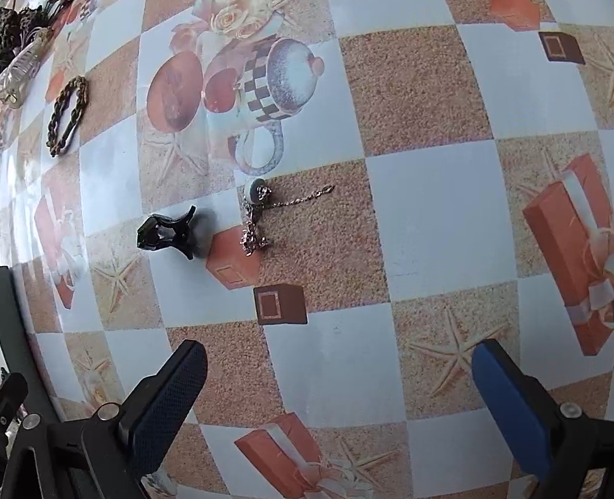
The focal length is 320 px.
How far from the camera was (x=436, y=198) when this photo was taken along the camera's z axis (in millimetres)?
135

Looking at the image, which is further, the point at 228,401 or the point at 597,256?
the point at 228,401

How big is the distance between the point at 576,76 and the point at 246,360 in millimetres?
240

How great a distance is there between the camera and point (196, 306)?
0.170 meters

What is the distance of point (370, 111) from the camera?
0.456ft

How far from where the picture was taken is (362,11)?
13.5 cm

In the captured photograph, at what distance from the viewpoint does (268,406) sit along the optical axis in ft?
0.541

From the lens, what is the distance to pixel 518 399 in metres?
0.065

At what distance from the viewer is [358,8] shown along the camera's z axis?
0.135 metres

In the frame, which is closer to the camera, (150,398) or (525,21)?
(150,398)

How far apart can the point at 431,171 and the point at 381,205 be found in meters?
0.028

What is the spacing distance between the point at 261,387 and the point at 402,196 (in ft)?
0.409

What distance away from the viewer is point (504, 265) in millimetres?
129

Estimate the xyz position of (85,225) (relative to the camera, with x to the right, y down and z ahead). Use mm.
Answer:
(-160, -17, 190)

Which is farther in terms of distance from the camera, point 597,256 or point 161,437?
point 597,256

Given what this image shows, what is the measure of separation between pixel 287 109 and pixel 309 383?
0.140 meters

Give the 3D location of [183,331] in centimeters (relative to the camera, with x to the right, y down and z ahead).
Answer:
(-7.3, 4.7, 17.3)

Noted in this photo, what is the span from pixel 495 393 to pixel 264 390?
0.401 ft

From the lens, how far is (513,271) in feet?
0.421

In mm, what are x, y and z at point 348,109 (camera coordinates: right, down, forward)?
(19, -67, 141)

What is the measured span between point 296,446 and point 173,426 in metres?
0.111
